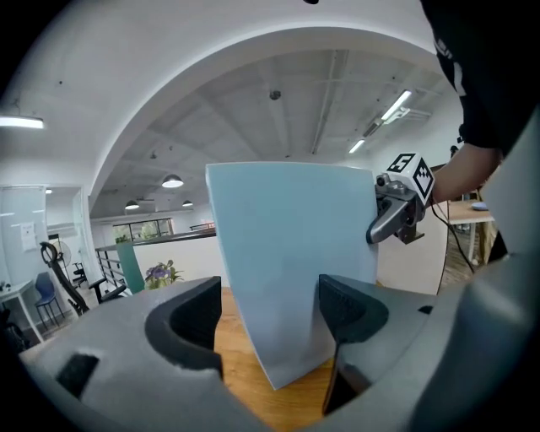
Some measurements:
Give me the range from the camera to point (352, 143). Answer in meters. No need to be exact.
4.52
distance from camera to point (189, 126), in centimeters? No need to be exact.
258
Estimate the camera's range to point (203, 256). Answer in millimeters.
481
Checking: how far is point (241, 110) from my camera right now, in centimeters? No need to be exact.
260
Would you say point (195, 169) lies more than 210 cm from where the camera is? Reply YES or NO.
YES
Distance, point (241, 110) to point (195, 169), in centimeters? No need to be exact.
333
